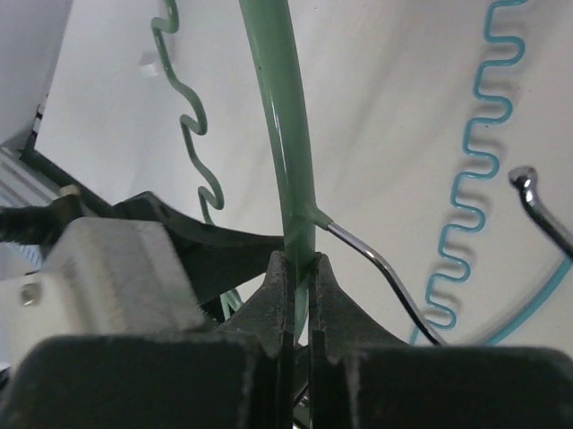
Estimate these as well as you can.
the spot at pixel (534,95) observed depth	30.6 cm
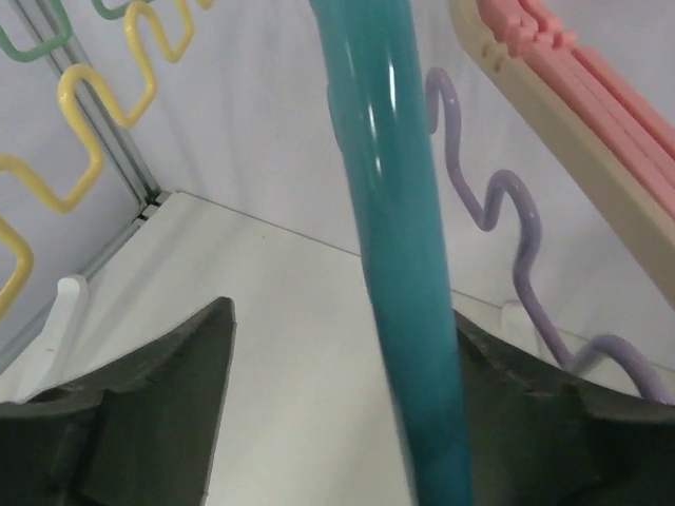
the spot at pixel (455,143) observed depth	36.6 cm
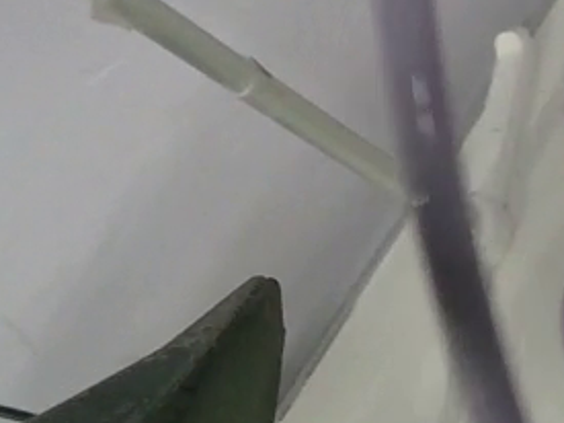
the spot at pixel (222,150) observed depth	77.8 cm
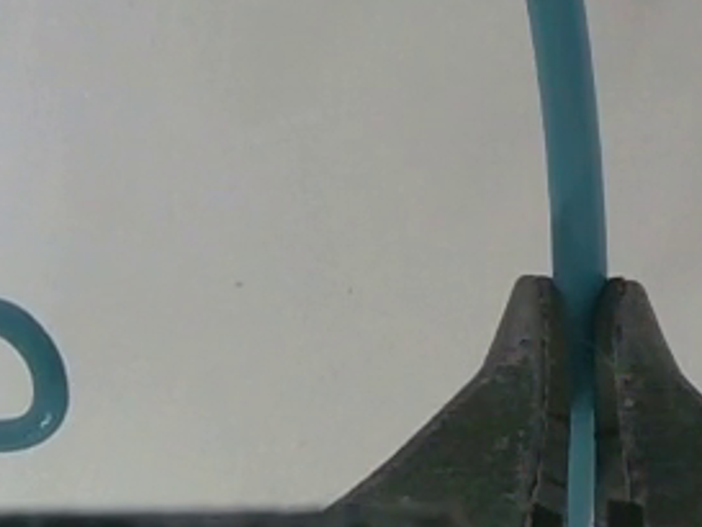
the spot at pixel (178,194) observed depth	35.2 cm
